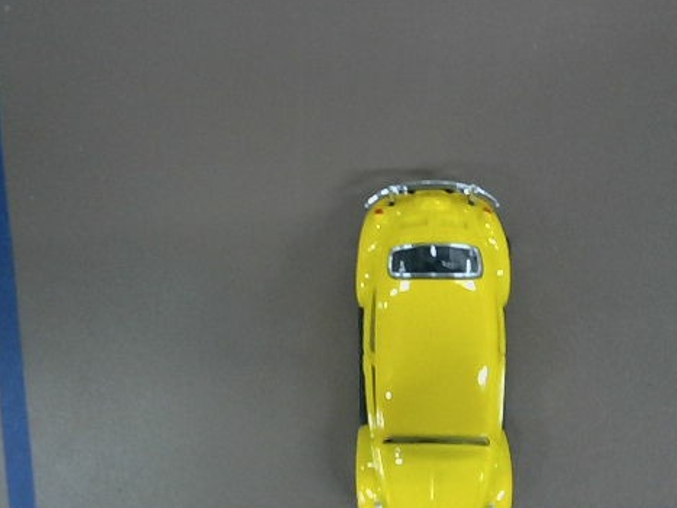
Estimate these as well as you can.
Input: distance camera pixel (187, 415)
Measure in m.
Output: 0.238
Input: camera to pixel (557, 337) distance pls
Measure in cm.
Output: 22.4
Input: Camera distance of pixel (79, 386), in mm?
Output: 241
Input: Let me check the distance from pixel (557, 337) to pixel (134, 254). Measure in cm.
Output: 14.9
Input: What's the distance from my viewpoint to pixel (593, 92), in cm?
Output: 21.9
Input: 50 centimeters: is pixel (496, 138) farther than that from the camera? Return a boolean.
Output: false
